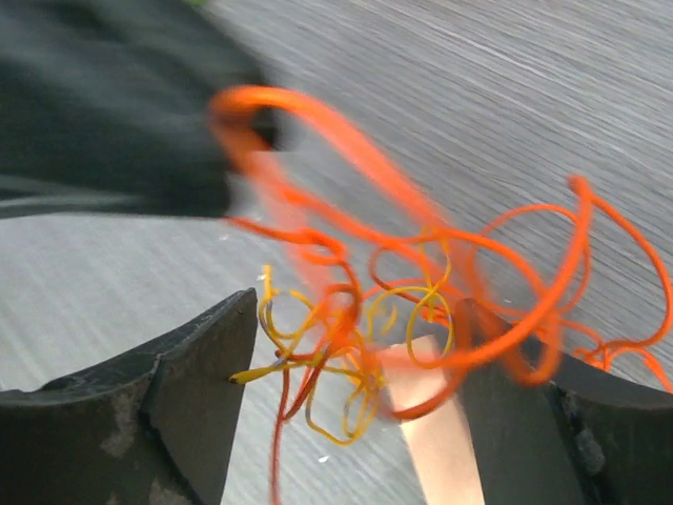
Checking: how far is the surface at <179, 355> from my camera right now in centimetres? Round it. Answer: 9
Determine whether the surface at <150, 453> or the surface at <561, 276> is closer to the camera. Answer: surface at <150, 453>
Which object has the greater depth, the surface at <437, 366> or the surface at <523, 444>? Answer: surface at <437, 366>
